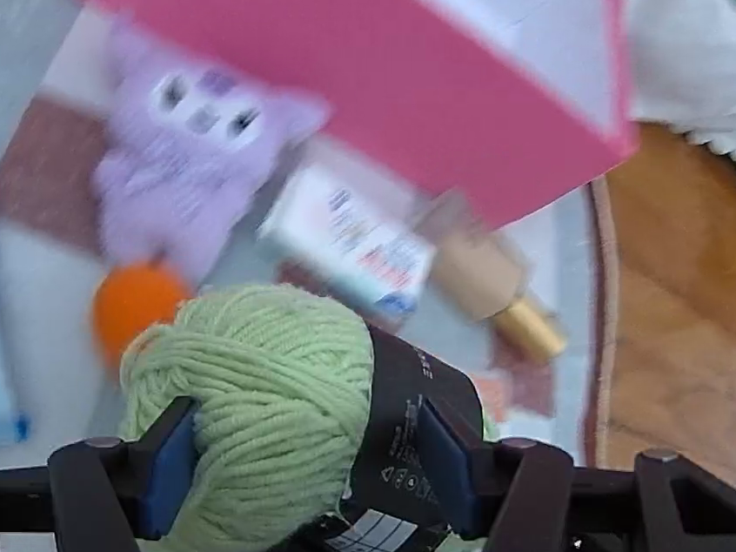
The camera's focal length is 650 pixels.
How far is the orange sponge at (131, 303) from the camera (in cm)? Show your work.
Actual size ≈ 3.9 cm
Endpoints: (94, 340), (170, 267)
Apparent size = sqrt((170 - 94)^2 + (340 - 267)^2) = 105 px
Depth = focal length * actual size / apparent size = 650 * 3.9 / 105 = 24.1 cm
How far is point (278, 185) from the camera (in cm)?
31.8
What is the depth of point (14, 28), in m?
0.28
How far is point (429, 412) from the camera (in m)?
0.13
